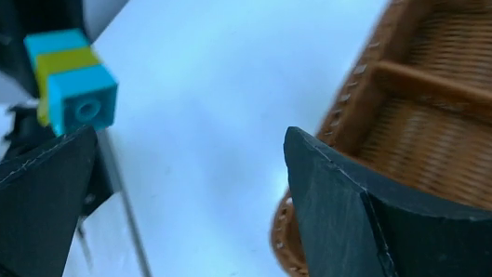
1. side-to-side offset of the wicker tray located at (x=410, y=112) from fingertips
19.5 centimeters right
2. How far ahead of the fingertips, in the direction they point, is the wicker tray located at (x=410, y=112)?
about 11.4 centimeters
